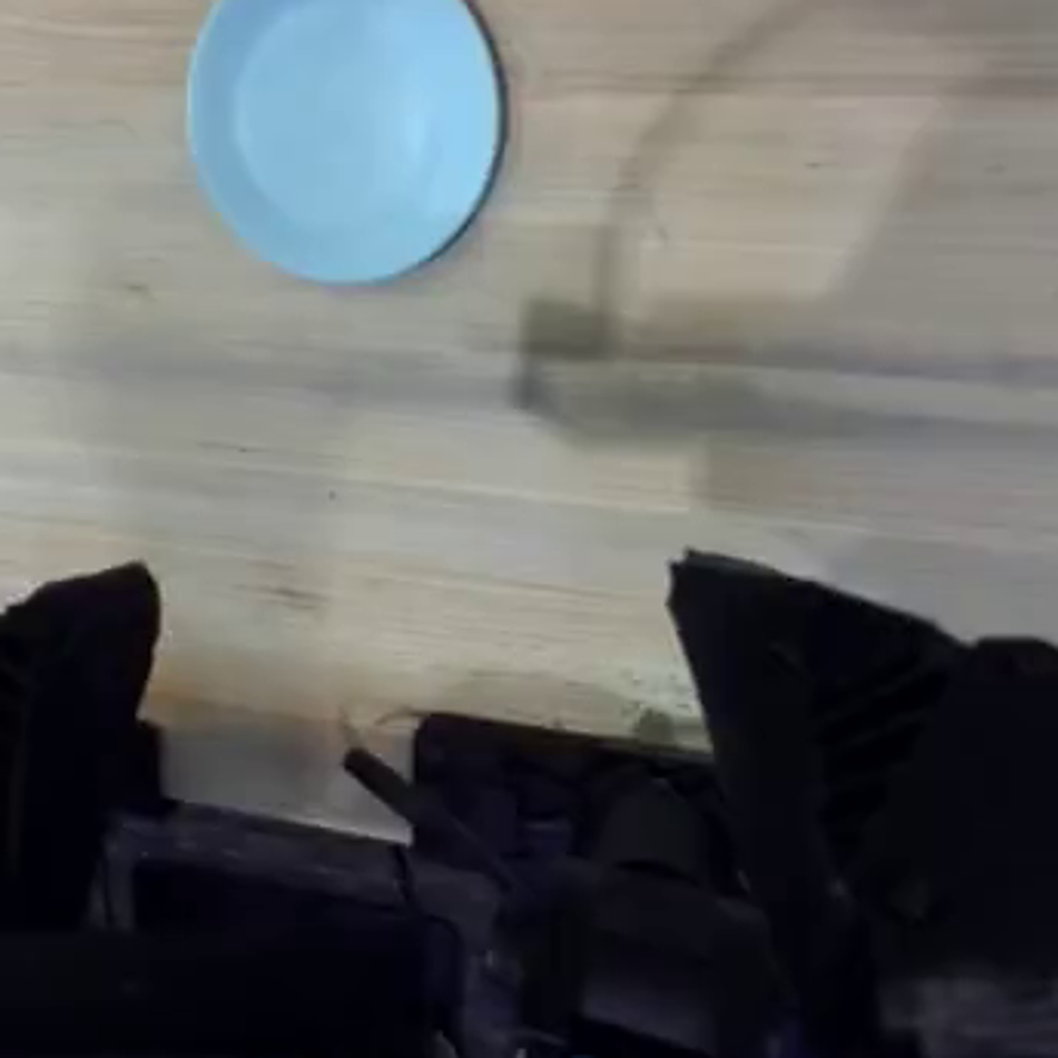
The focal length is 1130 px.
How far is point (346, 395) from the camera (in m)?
0.433
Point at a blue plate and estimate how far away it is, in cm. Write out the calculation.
Pixel: (342, 118)
Endpoints: (186, 126), (505, 126)
Apparent size = 505 - 186 = 319 px
Physical size: about 11.7 cm
Depth = focal length * physical size / apparent size = 1130 * 11.7 / 319 = 41.4 cm
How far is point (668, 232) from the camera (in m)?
0.380
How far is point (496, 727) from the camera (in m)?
0.459
